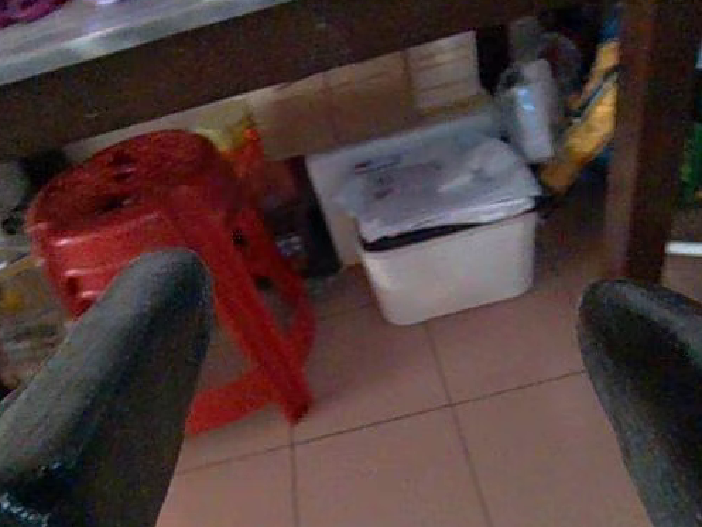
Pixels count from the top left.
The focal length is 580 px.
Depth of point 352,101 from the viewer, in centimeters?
roughly 105.3 cm
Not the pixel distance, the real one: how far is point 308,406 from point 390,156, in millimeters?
roughly 500 mm
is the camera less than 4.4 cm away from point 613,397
no
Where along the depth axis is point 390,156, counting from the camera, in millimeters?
roughly 1111 mm
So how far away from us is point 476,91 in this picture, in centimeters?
roughly 110.8 cm
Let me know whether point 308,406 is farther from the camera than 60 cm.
yes
